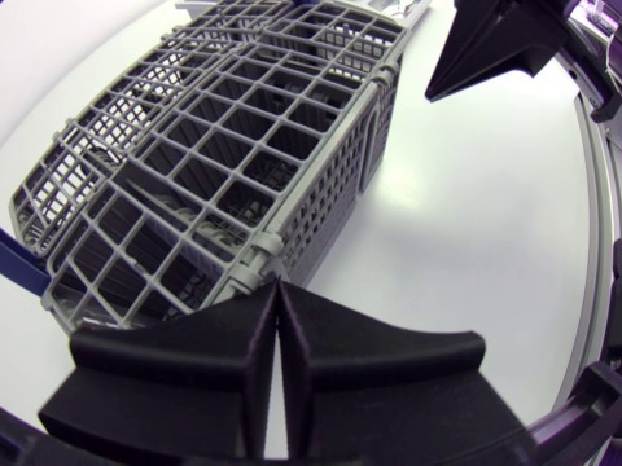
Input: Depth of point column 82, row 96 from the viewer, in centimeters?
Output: About 33.2 centimeters.
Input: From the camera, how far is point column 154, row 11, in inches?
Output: About 18.2 inches.
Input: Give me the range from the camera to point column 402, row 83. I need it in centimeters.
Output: About 28.3 centimeters.
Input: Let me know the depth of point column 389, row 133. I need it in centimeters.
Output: About 25.3 centimeters.
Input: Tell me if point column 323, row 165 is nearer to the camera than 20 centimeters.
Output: Yes.
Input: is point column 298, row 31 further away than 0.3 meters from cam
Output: No.
